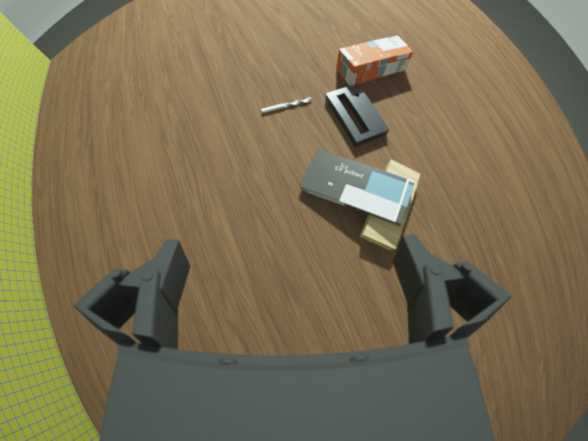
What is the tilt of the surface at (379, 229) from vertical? 90 degrees.
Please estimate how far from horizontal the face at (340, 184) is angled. 13 degrees.
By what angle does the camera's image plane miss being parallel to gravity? 79 degrees.
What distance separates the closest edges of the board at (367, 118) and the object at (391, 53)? 0.7 centimeters.
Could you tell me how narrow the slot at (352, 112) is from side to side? 1.2 centimeters.
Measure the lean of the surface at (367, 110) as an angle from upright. 90 degrees.
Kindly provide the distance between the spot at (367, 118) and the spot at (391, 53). 9.4 centimeters.
